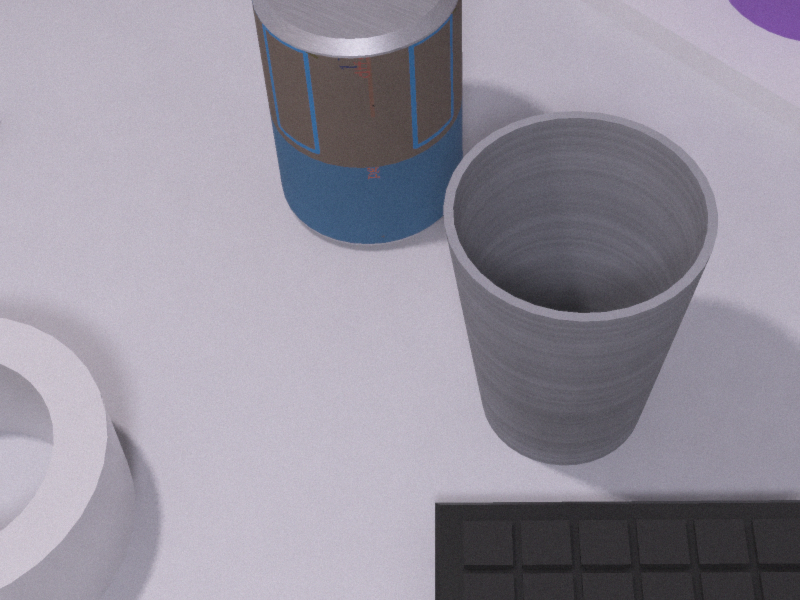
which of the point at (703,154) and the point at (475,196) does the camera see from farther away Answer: The point at (703,154)
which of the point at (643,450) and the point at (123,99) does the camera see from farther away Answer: The point at (123,99)
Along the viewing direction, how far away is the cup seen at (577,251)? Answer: 49.4 cm
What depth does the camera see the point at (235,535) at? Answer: 48.5 cm
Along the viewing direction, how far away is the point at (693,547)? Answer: 46.0 cm
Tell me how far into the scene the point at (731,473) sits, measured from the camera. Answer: 49.1 cm
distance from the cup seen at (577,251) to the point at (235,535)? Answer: 15.5 cm
